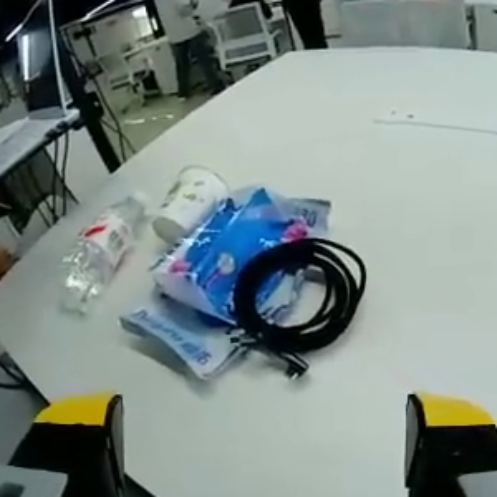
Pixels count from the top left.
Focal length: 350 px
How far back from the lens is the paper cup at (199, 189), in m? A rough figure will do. 0.38 m
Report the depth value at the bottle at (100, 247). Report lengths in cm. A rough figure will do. 37 cm
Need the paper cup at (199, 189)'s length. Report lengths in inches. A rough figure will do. 4 in
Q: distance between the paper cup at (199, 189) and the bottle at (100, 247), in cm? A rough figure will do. 13 cm
